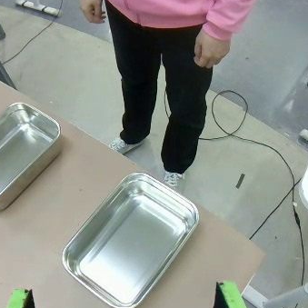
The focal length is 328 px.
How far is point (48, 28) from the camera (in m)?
2.176
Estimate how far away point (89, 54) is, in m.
2.009
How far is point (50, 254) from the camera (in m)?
0.497
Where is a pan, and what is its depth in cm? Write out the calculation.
Position in the image: (130, 237)
Edge pixels: (94, 211), (168, 268)
Size in pixels = √((168 - 94)² + (268 - 211)²) = 93 px
Actual size ≈ 13.0 cm
Distance = focal length × actual size / size in pixels = 328 × 13.0 / 93 = 45.8 cm
